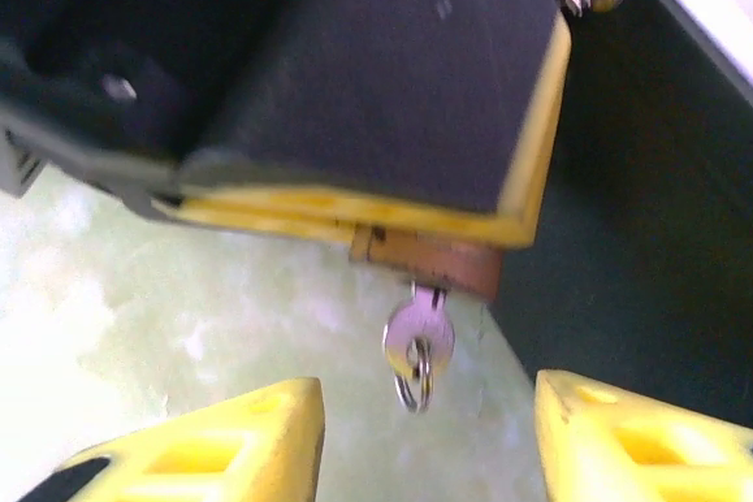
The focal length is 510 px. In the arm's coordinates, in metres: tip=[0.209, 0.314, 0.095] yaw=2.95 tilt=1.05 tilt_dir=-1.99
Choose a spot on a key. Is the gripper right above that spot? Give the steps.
Key: at (420, 336)
Going straight down, the gripper lands at: (429, 398)
Offset right in the picture ≈ -0.003 m
Offset up in the picture ≈ 0.010 m
Picture right, in the arm's axes = (cos(yaw), sin(yaw)) = (cos(2.95), sin(2.95)) = (-0.982, 0.190)
Picture up, in the arm's axes = (-sin(yaw), cos(yaw)) = (-0.190, -0.982)
Move = offset right × picture right + offset up × picture up = -0.003 × (-0.982, 0.190) + 0.010 × (-0.190, -0.982) = (0.001, -0.010) m
New position = tip + move = (0.209, 0.314) + (0.001, -0.010) = (0.210, 0.304) m
Distance to move = √(0.001² + (-0.010)²) = 0.010 m
Lined up (within 0.02 m)? 0.010 < 0.02, so yes
